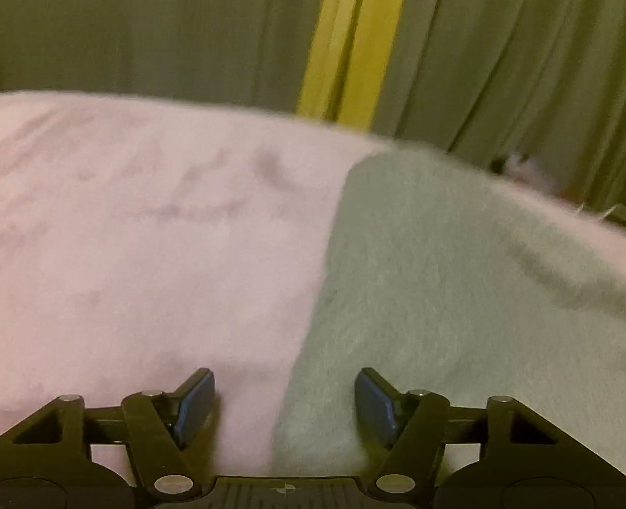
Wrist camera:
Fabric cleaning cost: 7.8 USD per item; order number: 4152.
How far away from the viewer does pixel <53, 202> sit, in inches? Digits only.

9.8

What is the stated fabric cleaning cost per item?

The stated fabric cleaning cost is 7.8 USD per item.

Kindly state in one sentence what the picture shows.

The picture shows a black two-fingered gripper in front of pink and greyish-green soft fabric, with dark drapery and a yellow section behind it.

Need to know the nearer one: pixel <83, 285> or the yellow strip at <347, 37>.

pixel <83, 285>

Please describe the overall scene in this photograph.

A soft pink fabric surface fills much of the view, with a greyish-green fabric area on the right side. Grey-green drapery with a bright yellow vertical section hangs in the background. The two black jaws of a gripper are visible along the bottom edge.

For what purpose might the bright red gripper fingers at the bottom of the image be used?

The gripper fingers are black rather than bright red, and they would typically be used for grasping objects.

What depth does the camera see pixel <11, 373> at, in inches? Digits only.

5.6

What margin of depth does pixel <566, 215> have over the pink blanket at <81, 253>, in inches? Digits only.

8.9

